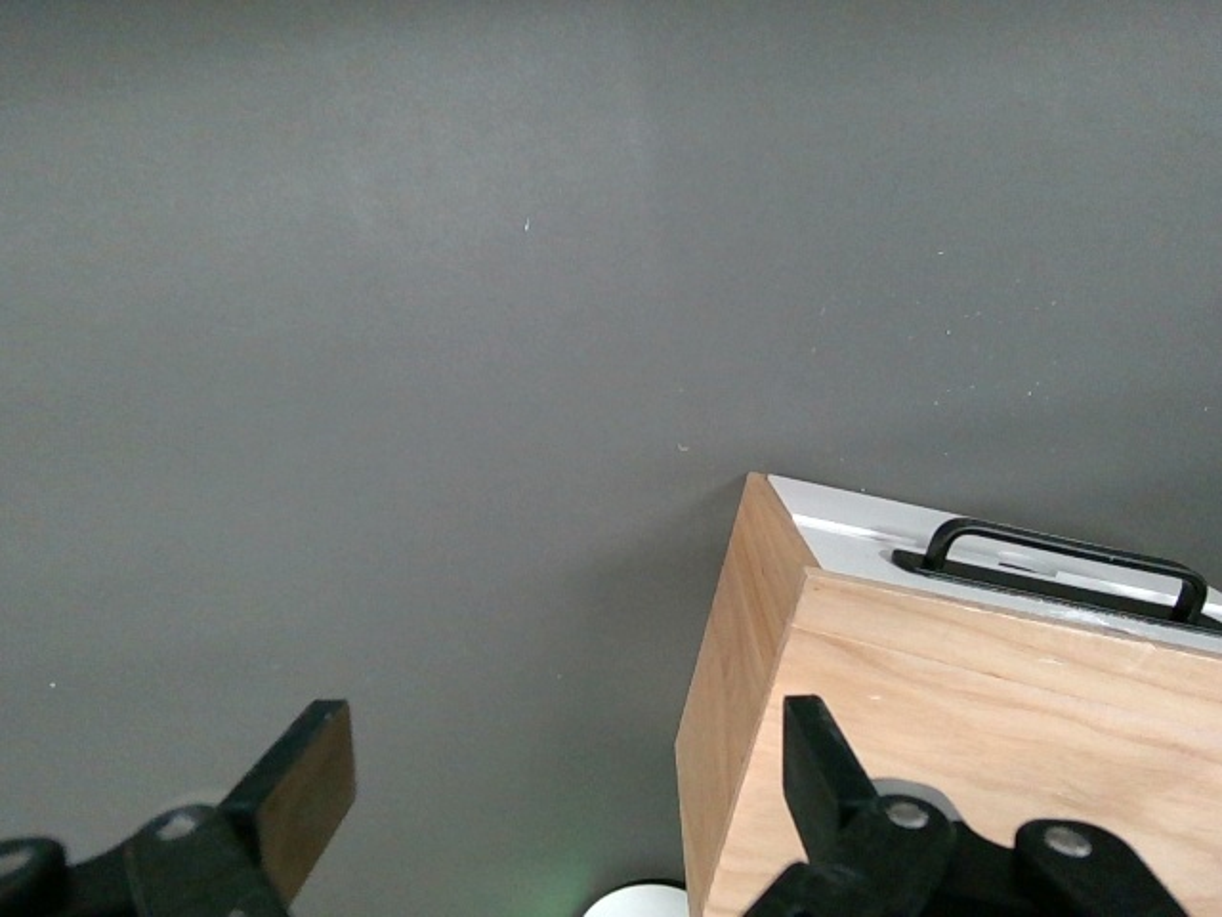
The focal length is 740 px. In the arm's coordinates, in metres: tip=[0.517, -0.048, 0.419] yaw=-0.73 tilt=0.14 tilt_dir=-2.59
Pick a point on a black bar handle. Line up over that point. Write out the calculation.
Black bar handle: at (1194, 591)
Going straight down, the gripper lands at: (624, 427)
Offset right in the picture ≈ 0.338 m
Offset up in the picture ≈ -0.078 m
Picture right, in the arm's axes = (cos(yaw), sin(yaw)) = (cos(-0.73), sin(-0.73)) = (0.745, -0.667)
Picture up, in the arm's axes = (-sin(yaw), cos(yaw)) = (0.667, 0.745)
Move = offset right · picture right + offset up · picture up = 0.338 · (0.745, -0.667) + (-0.078) · (0.667, 0.745) = (0.200, -0.284) m
New position = tip + move = (0.517, -0.048) + (0.200, -0.284) = (0.717, -0.332) m
Distance to move = √(0.200² + (-0.284)²) = 0.347 m
Already lined up (within 0.02 m)? 0.347 ≥ 0.02, so no
